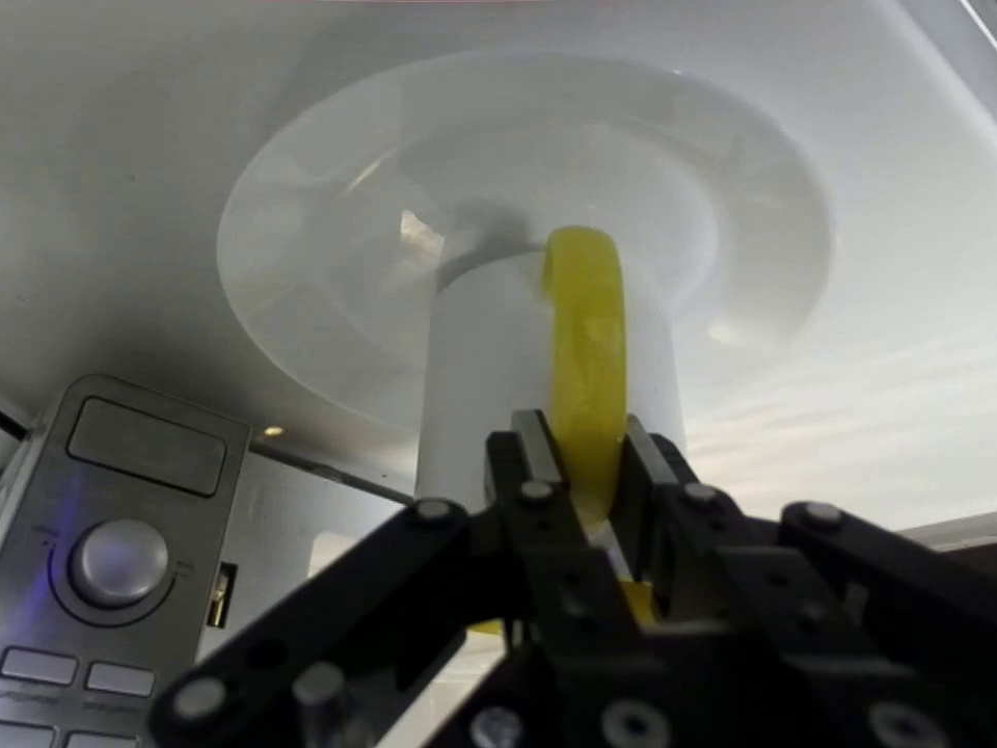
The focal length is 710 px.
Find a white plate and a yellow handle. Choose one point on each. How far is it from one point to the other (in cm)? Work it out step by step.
White plate: pixel (291, 261), depth ~ 22.6 cm
Yellow handle: pixel (587, 332), depth ~ 15.9 cm
Offset in the image plane ~ 8.4 cm
Depth offset = 22.6 - 15.9 = 6.7 cm
Straight-line distance = sqrt(offset in the image plane**2 + depth offset**2) = sqrt(8.4**2 + 6.7**2) = 10.7 cm
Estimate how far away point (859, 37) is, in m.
0.164
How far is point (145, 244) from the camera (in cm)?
24.3
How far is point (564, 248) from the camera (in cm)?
17.3
